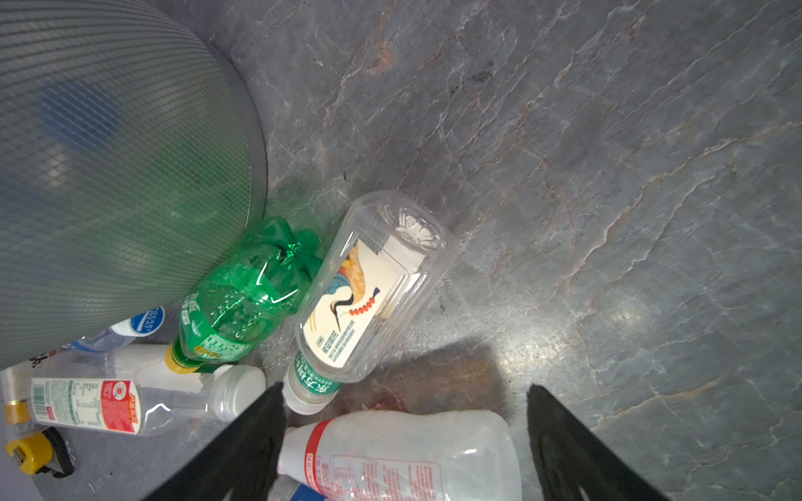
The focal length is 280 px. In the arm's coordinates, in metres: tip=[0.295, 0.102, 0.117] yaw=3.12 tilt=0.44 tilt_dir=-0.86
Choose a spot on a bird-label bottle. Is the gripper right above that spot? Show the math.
Bird-label bottle: pixel (369, 290)
Where the gripper would land: (458, 300)
Gap right in the picture ≈ -0.036 m
Gap up in the picture ≈ 0.022 m
Picture right, in the arm's axes = (cos(yaw), sin(yaw)) = (cos(3.12), sin(3.12)) = (-1.000, 0.022)
Picture up, in the arm's axes = (-sin(yaw), cos(yaw)) = (-0.022, -1.000)
Move = gap right × picture right + gap up × picture up = -0.036 × (-1.000, 0.022) + 0.022 × (-0.022, -1.000) = (0.036, -0.023) m
Goal = tip + move = (0.295, 0.102) + (0.036, -0.023) = (0.331, 0.079) m
Length of the move = √(0.036² + (-0.023)²) = 0.043 m
Lined up (within 0.02 m)? 0.043 ≥ 0.02, so no
